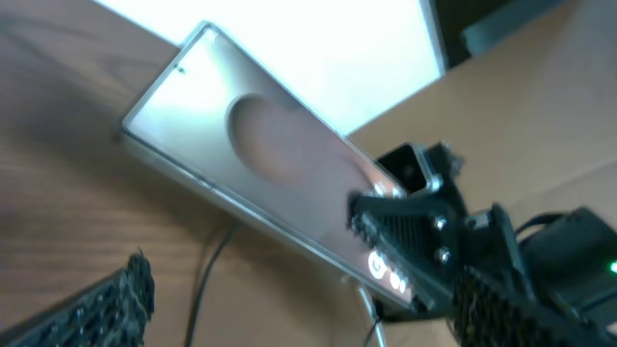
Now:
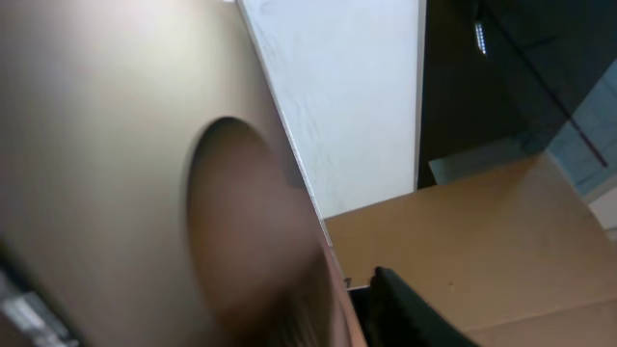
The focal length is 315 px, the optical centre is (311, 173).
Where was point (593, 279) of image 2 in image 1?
out of view
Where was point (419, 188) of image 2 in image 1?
[450, 68]
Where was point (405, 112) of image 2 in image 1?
out of view
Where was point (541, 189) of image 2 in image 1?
[595, 27]
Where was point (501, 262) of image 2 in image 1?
[551, 123]
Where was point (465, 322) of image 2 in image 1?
[517, 192]
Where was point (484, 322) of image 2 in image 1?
[537, 187]
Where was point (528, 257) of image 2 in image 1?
[583, 110]
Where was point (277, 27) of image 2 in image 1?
out of view
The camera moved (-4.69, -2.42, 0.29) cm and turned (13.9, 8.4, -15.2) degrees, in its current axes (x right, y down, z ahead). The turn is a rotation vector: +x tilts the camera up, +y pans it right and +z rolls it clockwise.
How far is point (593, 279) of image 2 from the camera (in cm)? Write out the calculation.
Same point in image 1: out of view, so can't triangulate
Estimated depth ≈ 76.1 cm
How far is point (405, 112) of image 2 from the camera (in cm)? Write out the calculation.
Same point in image 1: out of view, so can't triangulate
Estimated depth ≈ 62.4 cm
